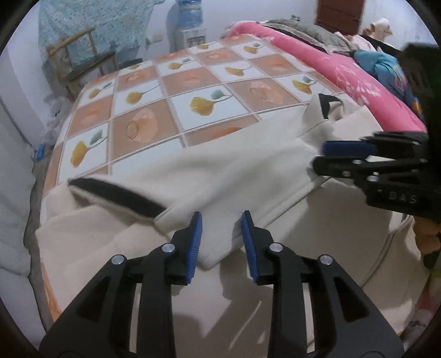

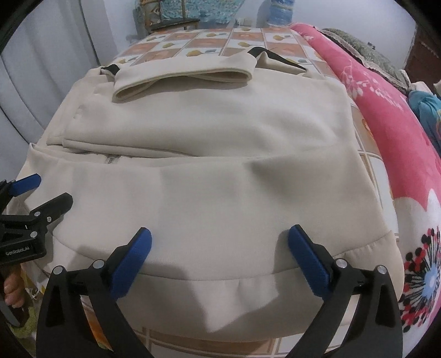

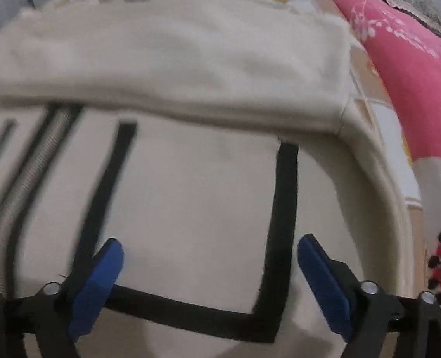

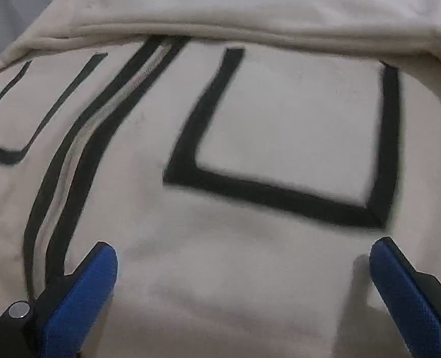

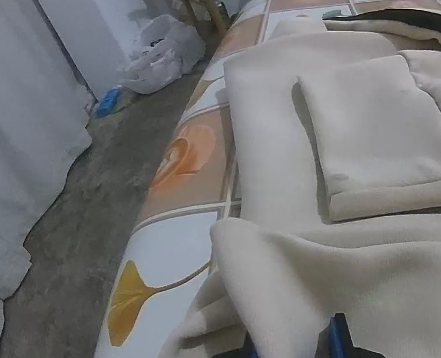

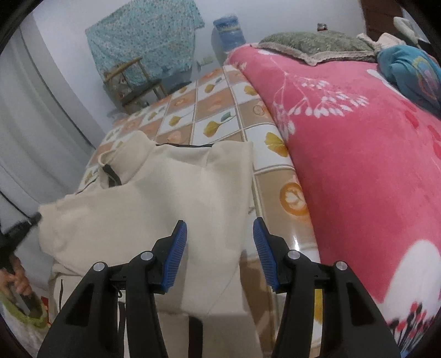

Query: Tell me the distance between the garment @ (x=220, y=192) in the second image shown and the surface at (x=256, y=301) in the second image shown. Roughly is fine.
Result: The distance is about 3 inches.
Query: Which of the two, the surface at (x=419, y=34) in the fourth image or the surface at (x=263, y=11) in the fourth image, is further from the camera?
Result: That's the surface at (x=263, y=11) in the fourth image.
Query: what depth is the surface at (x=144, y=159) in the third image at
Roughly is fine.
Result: About 6 inches.
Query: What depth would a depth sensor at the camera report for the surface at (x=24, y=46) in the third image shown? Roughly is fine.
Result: The depth is 7 inches.
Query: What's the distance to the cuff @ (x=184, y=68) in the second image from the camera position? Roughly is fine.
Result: Roughly 7 inches.
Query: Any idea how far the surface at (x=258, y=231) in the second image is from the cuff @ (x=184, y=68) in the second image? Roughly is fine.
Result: roughly 8 inches
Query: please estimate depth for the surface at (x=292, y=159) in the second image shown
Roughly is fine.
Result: The surface at (x=292, y=159) in the second image shown sits about 5 inches away.
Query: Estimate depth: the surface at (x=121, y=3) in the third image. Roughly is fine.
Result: I'd estimate 8 inches.
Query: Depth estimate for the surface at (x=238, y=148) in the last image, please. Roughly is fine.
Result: That's 9 inches.
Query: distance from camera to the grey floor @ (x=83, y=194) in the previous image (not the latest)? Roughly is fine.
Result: It's 49 inches away.
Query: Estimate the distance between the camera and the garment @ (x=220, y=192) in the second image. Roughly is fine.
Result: It's 5 inches away.
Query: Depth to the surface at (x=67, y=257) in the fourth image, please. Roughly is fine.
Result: Somewhere near 6 inches.
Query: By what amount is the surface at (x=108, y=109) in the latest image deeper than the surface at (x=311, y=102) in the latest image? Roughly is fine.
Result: Around 53 inches deeper.
